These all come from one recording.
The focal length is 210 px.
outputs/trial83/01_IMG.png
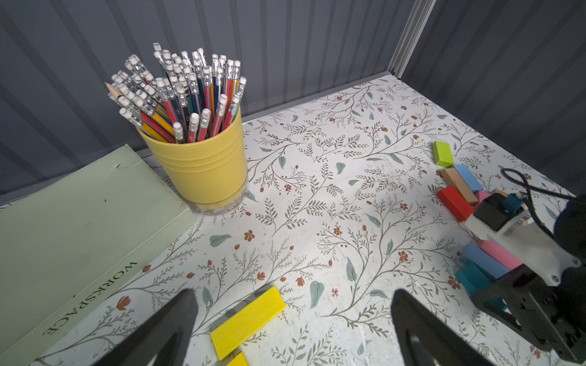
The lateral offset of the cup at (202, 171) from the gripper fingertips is 4 inches to the left.
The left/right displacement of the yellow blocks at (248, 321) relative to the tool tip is 2 inches to the left.
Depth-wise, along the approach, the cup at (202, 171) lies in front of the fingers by 6 inches.
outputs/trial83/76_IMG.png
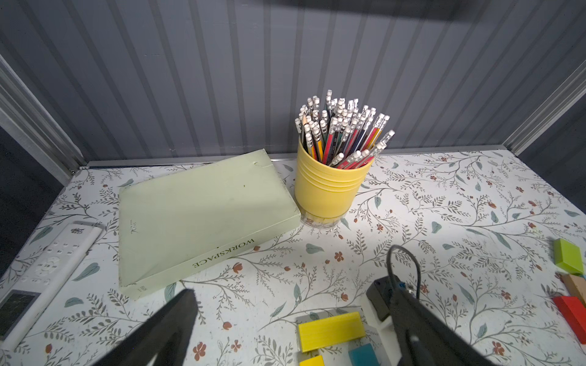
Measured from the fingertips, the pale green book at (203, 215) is 11 inches away.
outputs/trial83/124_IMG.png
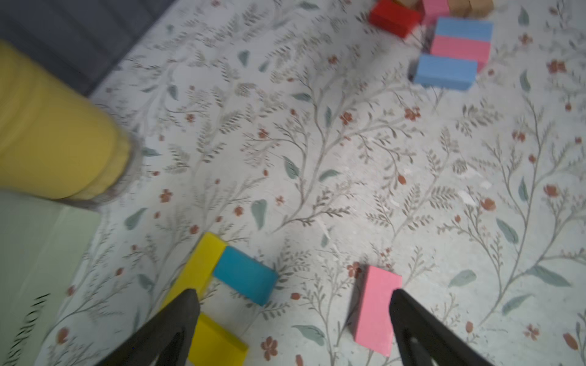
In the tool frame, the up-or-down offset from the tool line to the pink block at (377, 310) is 3 inches down.
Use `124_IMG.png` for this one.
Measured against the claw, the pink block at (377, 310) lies right.
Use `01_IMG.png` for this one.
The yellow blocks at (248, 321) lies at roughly 10 inches from the camera.
